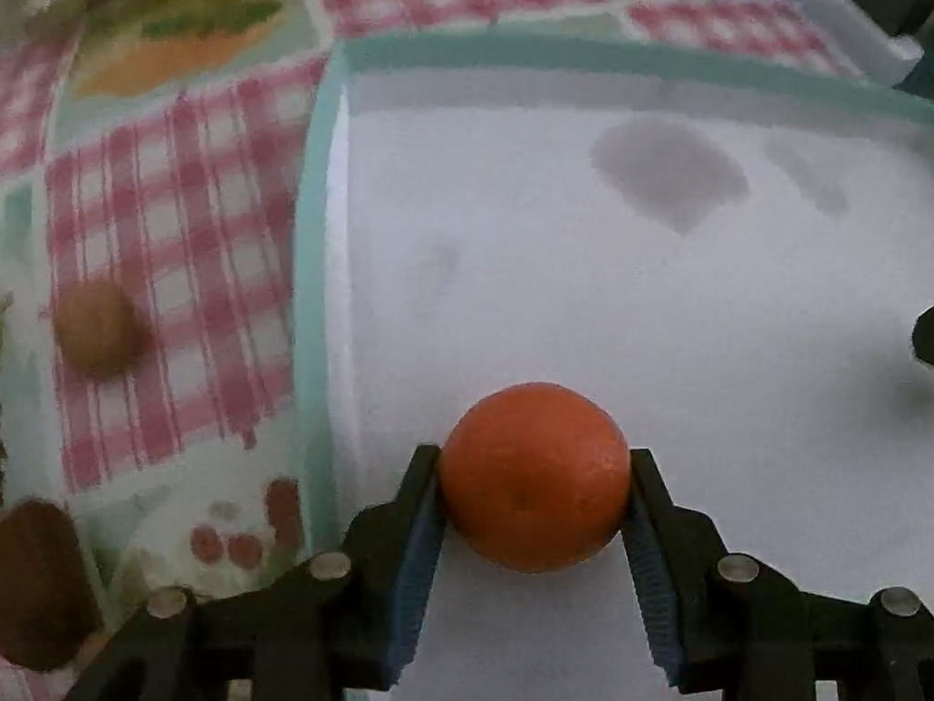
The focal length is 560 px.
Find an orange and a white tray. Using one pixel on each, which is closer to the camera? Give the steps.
Orange: pixel (534, 472), depth ≈ 9.9 cm
White tray: pixel (709, 244), depth ≈ 17.6 cm
Depths: 9.9 < 17.6
Closer: orange
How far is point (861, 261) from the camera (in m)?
0.188
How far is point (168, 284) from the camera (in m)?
0.141
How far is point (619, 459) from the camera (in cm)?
10.6
